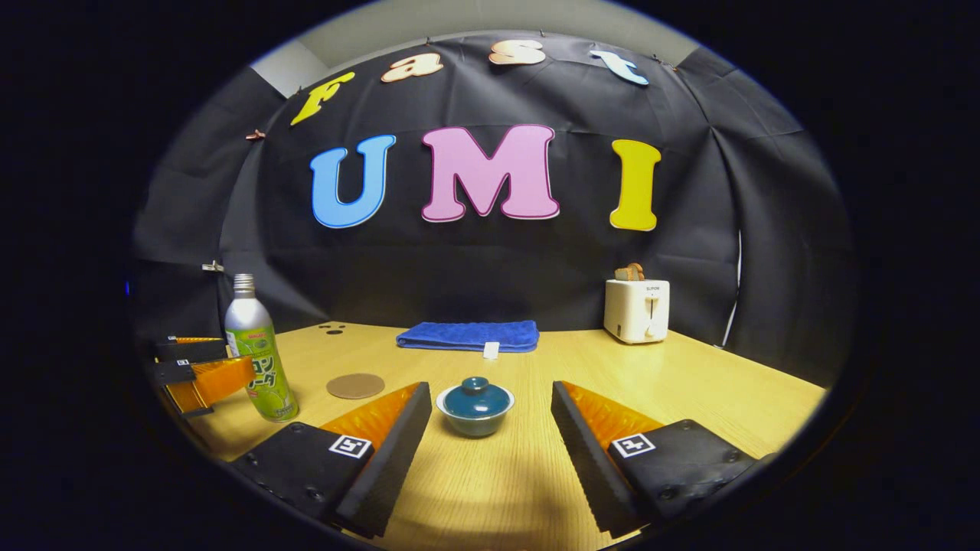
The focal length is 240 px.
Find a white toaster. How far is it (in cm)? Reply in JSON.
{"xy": [636, 308], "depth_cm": 49.3}
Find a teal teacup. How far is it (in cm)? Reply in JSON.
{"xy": [475, 404], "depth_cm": 21.2}
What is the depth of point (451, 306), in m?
0.727
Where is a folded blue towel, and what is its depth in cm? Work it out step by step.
Position in the image: (468, 335)
Opposite edges: (396, 336), (539, 336)
Size in the image = 539 - 396 = 143 px
Real size ≈ 36.4 cm
Depth = focal length · real size / size in the image = 240 · 36.4 / 143 = 61.1 cm
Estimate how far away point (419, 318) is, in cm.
74.5
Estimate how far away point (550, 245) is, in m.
0.656
